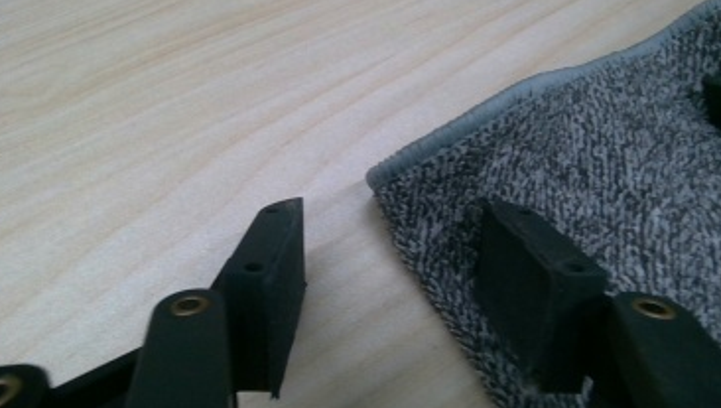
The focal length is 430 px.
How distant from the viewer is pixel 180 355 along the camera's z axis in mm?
57

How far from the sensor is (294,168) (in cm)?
12.6

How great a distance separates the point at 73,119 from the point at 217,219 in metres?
0.061

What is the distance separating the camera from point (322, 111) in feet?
0.445

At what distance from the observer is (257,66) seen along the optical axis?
144 millimetres

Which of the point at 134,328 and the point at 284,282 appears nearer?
the point at 284,282

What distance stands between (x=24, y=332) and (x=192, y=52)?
0.320ft

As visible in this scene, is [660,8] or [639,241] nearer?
[639,241]

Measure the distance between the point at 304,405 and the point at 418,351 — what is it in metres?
0.030

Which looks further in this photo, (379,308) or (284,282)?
(379,308)

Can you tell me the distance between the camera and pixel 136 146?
0.129 metres

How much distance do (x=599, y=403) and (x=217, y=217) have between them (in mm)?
97

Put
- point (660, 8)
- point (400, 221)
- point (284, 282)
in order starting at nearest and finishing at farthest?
point (284, 282) → point (400, 221) → point (660, 8)

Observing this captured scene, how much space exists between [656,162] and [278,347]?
0.098 metres

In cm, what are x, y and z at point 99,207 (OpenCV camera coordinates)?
(-7.4, 0.1, 12.0)

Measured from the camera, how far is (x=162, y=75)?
0.466 ft

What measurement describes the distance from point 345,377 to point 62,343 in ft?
0.231

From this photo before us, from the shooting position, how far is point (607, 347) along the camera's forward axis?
65 millimetres

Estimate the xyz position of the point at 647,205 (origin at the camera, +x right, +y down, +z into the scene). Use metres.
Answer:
(0.066, 0.000, 0.099)

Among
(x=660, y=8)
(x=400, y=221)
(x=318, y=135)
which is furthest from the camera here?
(x=660, y=8)

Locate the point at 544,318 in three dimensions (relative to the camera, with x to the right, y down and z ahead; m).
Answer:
(0.030, 0.019, 0.069)

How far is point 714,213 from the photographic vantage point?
97 millimetres

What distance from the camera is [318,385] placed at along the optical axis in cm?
10.0
